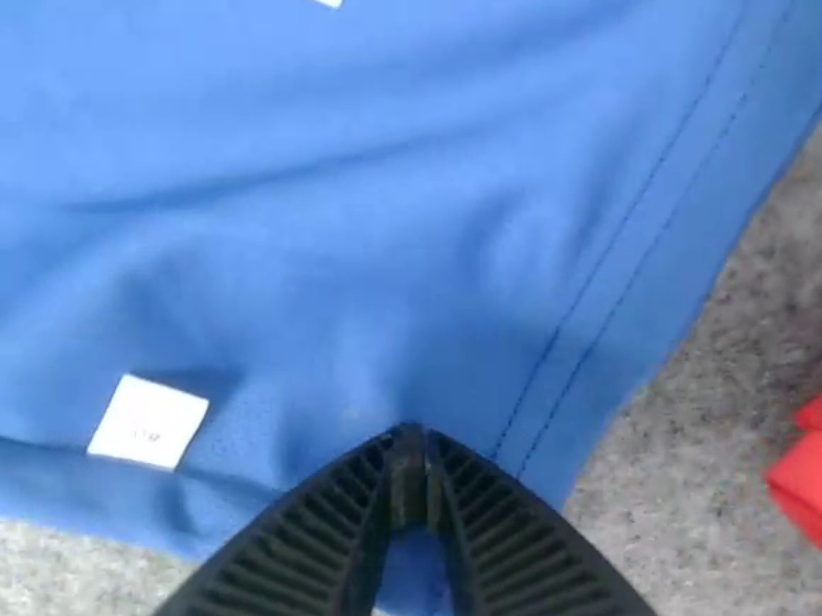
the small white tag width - 0.6 inches
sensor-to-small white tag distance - 4.8 inches
